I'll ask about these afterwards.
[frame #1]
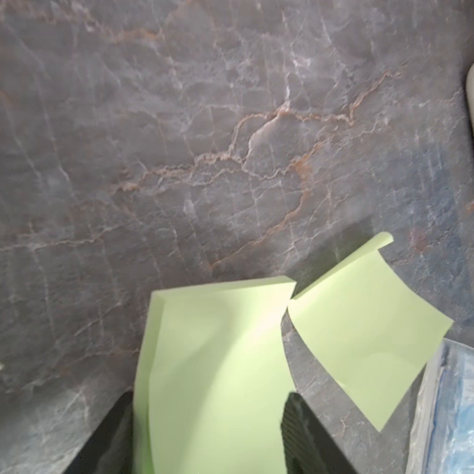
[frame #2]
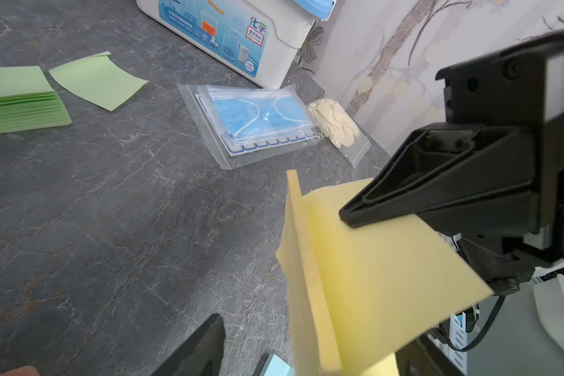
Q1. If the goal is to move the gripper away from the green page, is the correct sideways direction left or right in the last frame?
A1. right

